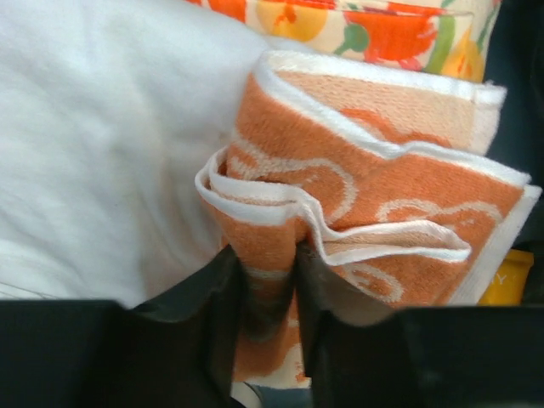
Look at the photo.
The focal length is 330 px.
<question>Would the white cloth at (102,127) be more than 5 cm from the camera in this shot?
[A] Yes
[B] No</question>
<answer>A</answer>
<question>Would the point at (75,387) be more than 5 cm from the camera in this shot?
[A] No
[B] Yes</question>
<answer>A</answer>
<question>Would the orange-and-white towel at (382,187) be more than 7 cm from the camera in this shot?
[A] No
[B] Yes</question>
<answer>B</answer>
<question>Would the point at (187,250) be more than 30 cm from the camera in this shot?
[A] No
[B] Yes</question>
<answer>A</answer>
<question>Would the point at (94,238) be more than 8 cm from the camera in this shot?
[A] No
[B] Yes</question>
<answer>B</answer>
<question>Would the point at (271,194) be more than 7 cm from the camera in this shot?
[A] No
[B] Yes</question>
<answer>B</answer>
